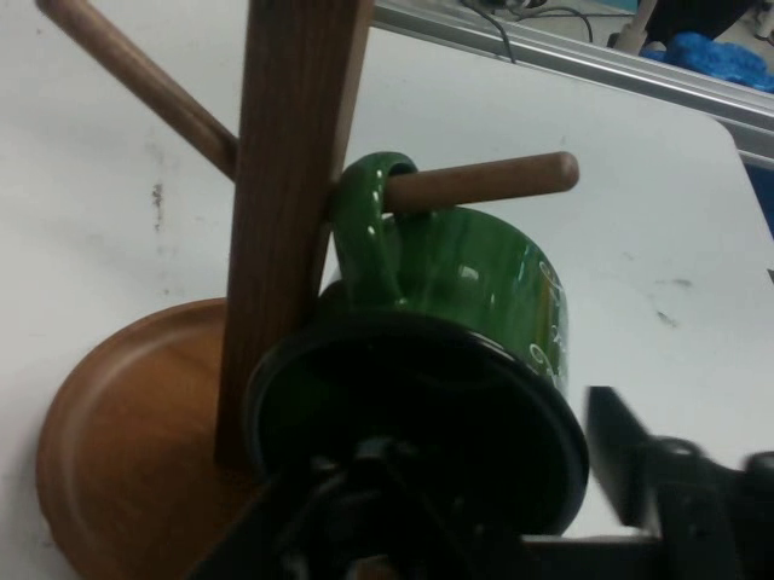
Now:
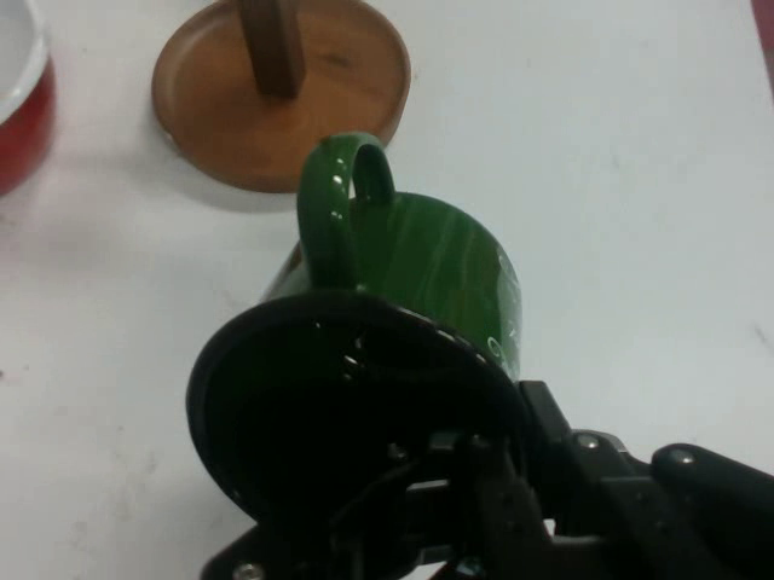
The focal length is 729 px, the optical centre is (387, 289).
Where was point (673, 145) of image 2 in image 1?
out of view
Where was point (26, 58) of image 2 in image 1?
out of view
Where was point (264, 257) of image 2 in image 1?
out of view
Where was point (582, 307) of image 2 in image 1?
out of view
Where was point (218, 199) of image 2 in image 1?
out of view
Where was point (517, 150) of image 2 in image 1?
out of view
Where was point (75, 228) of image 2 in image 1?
out of view
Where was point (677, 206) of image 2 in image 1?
out of view
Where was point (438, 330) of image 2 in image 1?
moved
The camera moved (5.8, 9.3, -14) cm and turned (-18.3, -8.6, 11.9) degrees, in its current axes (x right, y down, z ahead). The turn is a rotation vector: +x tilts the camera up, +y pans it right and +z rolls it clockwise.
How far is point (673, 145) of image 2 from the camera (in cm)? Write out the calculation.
Same point in image 1: out of view, so can't triangulate
Depth by eye ~ 42.0 cm
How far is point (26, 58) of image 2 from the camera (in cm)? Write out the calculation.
Same point in image 1: out of view, so can't triangulate
Depth by eye ~ 38.7 cm
